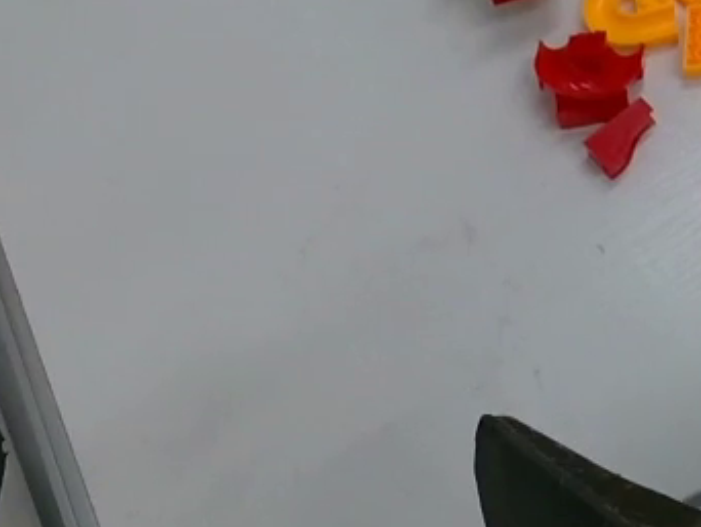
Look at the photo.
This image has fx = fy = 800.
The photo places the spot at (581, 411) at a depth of 38 cm.
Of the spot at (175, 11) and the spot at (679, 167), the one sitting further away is the spot at (175, 11).
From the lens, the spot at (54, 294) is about 54 cm away.
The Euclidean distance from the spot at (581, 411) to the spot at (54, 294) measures 35 cm.
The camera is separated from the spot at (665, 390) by 37 cm.
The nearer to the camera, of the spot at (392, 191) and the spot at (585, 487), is the spot at (585, 487).
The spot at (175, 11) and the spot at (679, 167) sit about 34 cm from each other.
